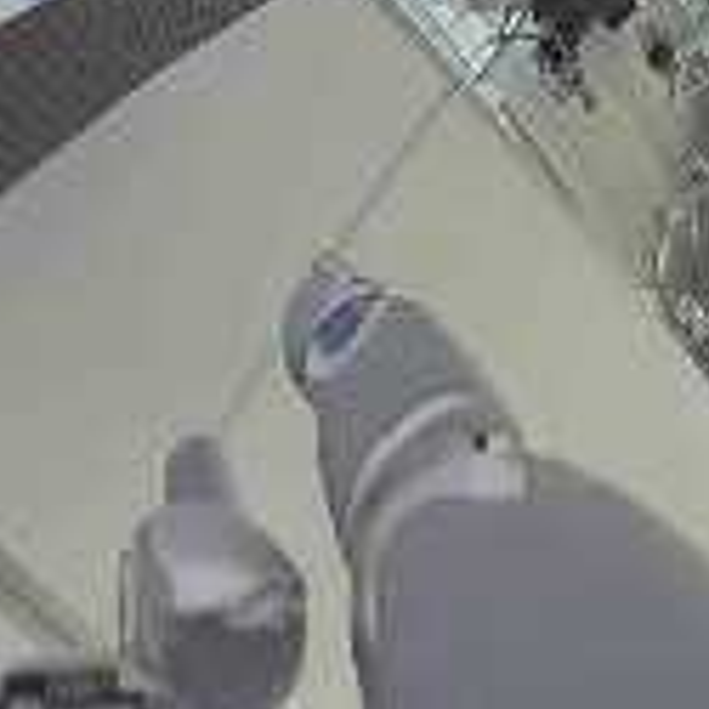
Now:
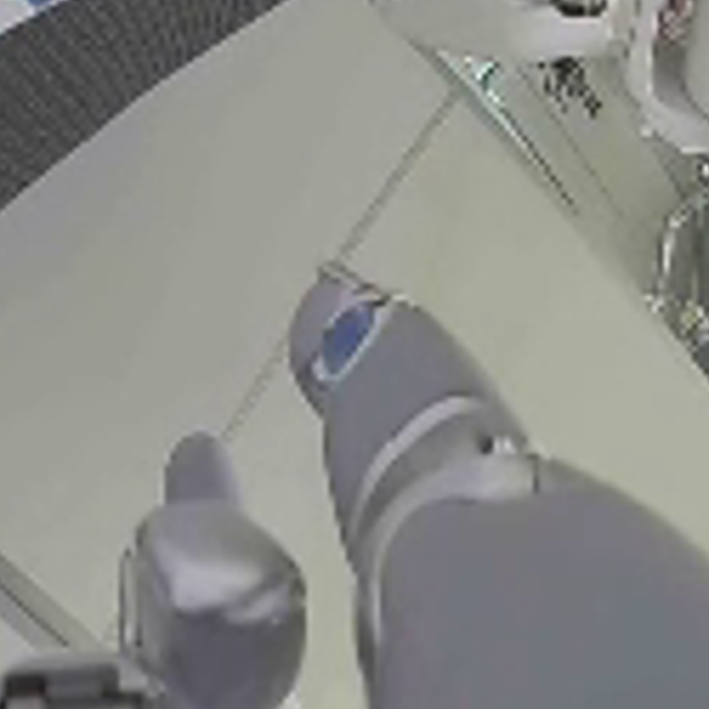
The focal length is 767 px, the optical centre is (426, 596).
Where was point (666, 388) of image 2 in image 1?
[662, 381]
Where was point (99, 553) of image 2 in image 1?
[98, 549]
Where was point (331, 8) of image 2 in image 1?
[327, 0]
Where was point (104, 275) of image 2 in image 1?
[101, 267]
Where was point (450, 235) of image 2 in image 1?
[446, 229]
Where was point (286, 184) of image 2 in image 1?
[282, 177]
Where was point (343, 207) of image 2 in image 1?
[339, 200]
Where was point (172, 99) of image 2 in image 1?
[169, 92]
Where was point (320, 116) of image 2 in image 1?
[316, 109]
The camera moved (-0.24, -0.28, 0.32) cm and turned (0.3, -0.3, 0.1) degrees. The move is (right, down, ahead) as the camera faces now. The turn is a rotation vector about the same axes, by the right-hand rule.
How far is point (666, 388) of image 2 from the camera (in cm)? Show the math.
Match in image 1: (662, 381)
Lens distortion: too large to triangulate
Depth ≈ 152.3 cm
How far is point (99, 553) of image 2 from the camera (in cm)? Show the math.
Match in image 1: (98, 549)
Lens distortion: too large to triangulate
Depth ≈ 96.1 cm
